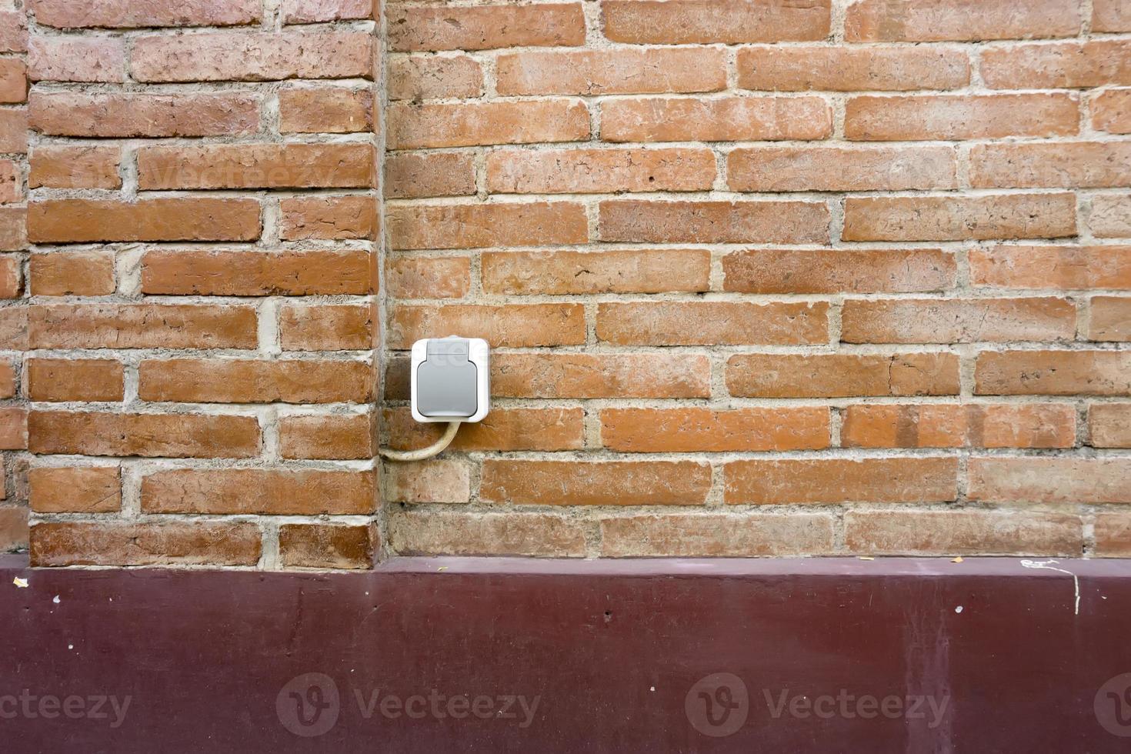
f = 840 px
What's the camera's distance to the white cable located at column 424, row 451?
Options: 42 centimetres | 80 centimetres
Answer:
80 centimetres
What's the camera's distance to the brick located at column 252, row 55?
Options: 51 centimetres | 77 centimetres
Answer:
77 centimetres
What's the camera's distance to the spot at column 135, row 241?
Options: 38 centimetres | 78 centimetres
Answer:
78 centimetres
What's the camera's distance to the spot at column 745, row 63?
Options: 164 centimetres | 80 centimetres
Answer:
80 centimetres
What's the camera's distance to the spot at column 1099, row 213?
Options: 56 centimetres | 158 centimetres | 112 centimetres | 79 centimetres
Answer:
79 centimetres
What's the camera's distance to the spot at column 297, row 412?
Options: 78 centimetres | 134 centimetres | 231 centimetres
Answer:
78 centimetres
Checking: how far is the white cable located at column 424, row 451 from the brick located at column 252, row 55?
Options: 40 centimetres | 64 centimetres
Answer:
40 centimetres
